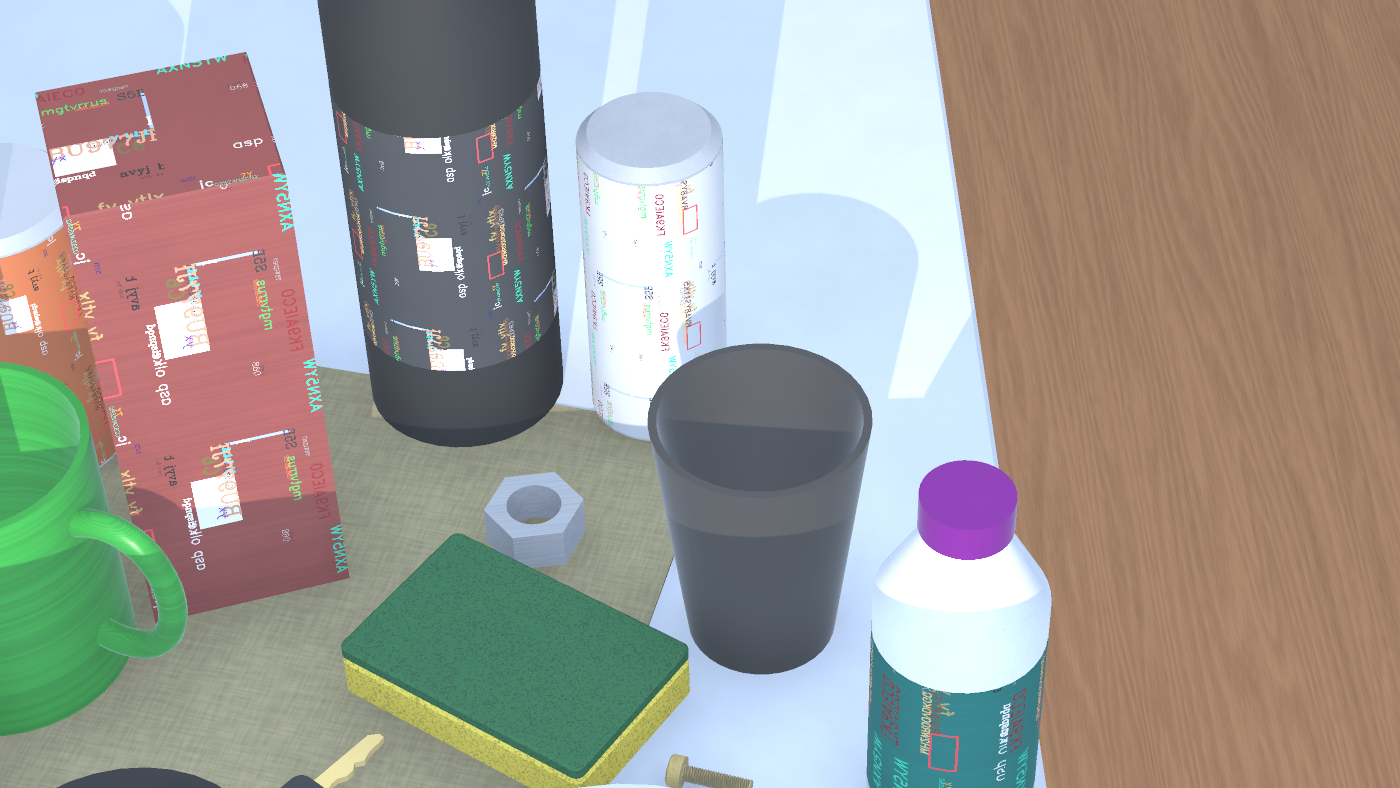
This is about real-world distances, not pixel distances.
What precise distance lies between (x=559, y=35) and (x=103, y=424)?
325mm

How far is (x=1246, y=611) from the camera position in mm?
2068

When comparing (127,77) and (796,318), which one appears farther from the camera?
(796,318)

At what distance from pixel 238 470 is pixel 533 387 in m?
0.141

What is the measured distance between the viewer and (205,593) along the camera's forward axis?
99.3cm

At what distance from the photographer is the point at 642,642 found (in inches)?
37.44

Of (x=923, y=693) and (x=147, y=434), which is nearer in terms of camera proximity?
(x=923, y=693)

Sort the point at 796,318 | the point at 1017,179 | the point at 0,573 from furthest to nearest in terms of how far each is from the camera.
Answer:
the point at 1017,179 > the point at 796,318 > the point at 0,573

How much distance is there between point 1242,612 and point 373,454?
1150 millimetres

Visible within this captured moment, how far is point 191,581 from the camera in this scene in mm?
987

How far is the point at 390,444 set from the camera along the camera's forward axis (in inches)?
41.83

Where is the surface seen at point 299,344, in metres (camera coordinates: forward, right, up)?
(0.929, -0.136, 0.017)

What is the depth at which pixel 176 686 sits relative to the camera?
974mm

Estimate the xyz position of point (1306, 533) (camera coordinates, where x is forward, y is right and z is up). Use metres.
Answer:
(2.126, 0.470, -0.108)

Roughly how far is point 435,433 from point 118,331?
182 millimetres

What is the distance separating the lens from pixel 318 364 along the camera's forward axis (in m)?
1.099

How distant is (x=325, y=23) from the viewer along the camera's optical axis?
950mm
